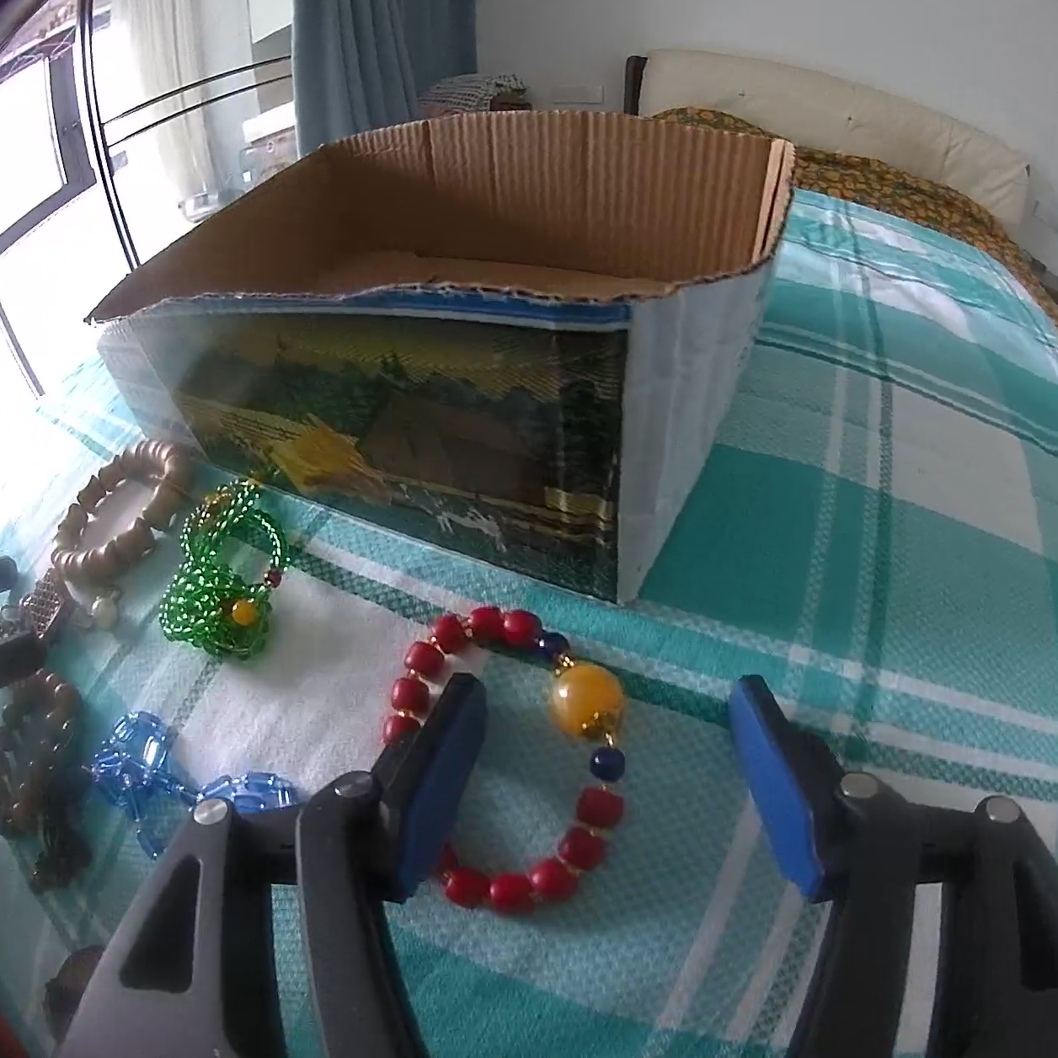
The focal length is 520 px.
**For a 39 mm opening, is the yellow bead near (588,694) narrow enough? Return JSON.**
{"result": true}

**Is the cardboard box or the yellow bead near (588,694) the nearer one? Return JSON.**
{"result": "cardboard box"}

